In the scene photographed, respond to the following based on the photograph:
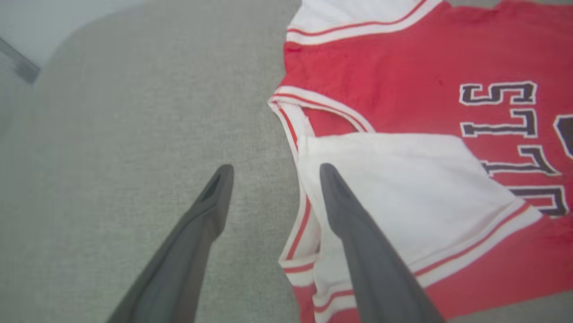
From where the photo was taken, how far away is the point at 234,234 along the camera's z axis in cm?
16.7

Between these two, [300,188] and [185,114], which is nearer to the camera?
[300,188]

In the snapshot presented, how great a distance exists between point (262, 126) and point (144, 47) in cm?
20.8

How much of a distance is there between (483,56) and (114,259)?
36.5 centimetres

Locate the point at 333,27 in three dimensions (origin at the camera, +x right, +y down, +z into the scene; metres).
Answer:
(0.051, -0.132, 0.227)

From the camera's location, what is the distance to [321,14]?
0.786 feet

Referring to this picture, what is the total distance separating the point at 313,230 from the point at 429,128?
12.4 centimetres

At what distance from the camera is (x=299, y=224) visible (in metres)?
0.162

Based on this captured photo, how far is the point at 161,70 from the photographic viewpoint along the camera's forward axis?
24.7 cm

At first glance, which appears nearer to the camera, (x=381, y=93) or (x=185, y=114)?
(x=381, y=93)

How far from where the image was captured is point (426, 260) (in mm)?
140

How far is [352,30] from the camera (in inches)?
8.76

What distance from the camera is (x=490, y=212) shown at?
0.461 ft

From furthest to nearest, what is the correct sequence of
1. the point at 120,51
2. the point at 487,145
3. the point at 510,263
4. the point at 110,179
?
the point at 120,51
the point at 110,179
the point at 487,145
the point at 510,263

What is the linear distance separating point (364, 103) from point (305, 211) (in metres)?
0.104

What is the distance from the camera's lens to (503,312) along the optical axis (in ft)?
0.412

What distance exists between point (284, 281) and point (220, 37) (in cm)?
26.4

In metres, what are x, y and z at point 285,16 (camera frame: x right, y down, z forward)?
(0.000, -0.167, 0.265)

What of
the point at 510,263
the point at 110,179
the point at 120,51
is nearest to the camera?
the point at 510,263

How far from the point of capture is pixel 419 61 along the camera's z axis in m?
0.202

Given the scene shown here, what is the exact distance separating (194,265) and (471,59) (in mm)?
270

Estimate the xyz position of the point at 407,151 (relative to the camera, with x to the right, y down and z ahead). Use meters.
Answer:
(0.088, -0.002, 0.157)

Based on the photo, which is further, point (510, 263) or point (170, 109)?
point (170, 109)
